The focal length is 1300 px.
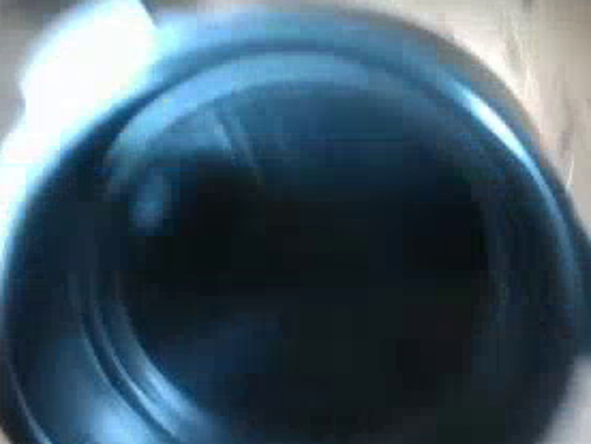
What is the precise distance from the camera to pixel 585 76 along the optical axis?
0.755 ft

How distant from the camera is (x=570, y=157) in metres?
0.24

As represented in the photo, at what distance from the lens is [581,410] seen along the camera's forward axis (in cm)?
25.1

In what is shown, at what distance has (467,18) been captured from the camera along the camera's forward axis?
0.770 ft

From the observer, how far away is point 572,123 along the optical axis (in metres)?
0.23

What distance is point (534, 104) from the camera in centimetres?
23.5
